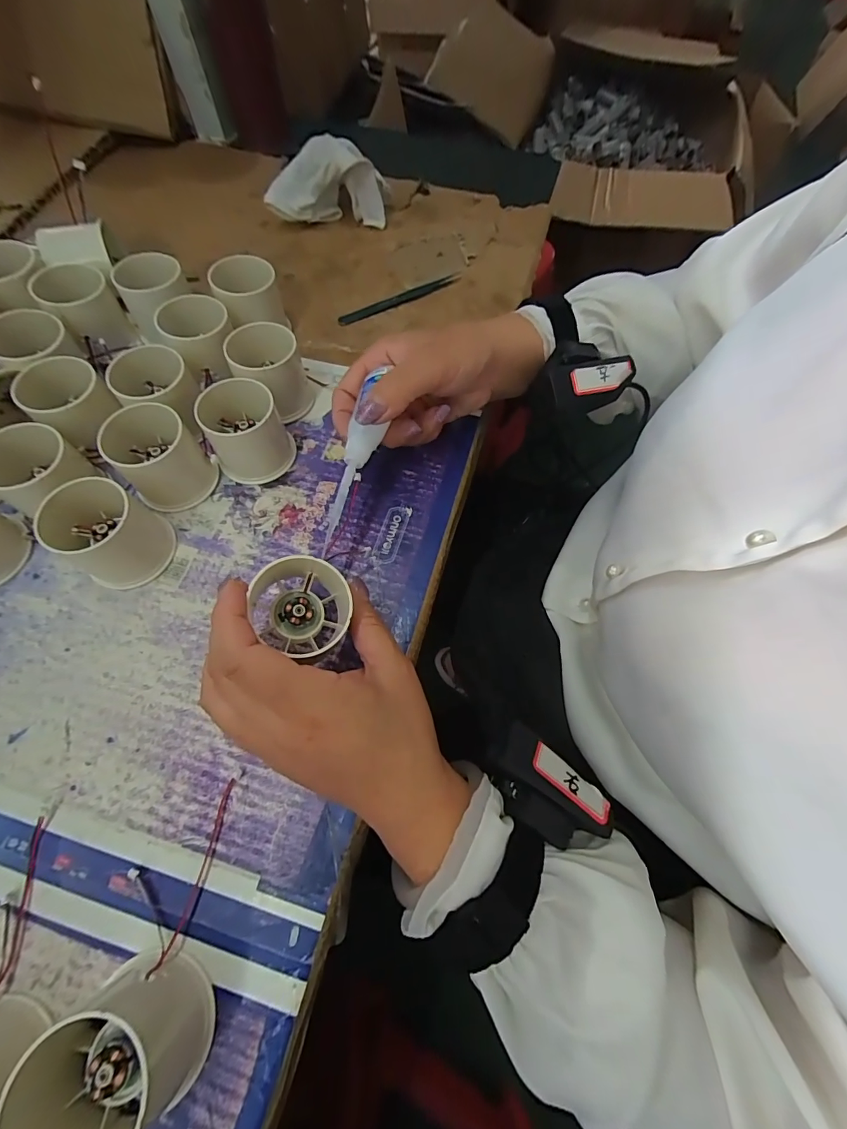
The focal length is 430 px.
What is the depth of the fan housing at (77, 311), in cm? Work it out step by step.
Opposite edges: (46, 267), (127, 347)
True size ≈ 9.1 cm
Size in the image = √((127 − 46)² + (347 − 267)²) = 114 px
Distance from the camera = focal length × true size ÷ size in the image = 430 × 9.1 ÷ 114 = 34.3 cm
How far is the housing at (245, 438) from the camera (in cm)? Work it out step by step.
Opposite edges: (220, 380), (271, 482)
True size ≈ 8.1 cm
Size in the image = √((271 − 220)² + (482 − 380)²) = 114 px
Distance from the camera = focal length × true size ÷ size in the image = 430 × 8.1 ÷ 114 = 30.6 cm
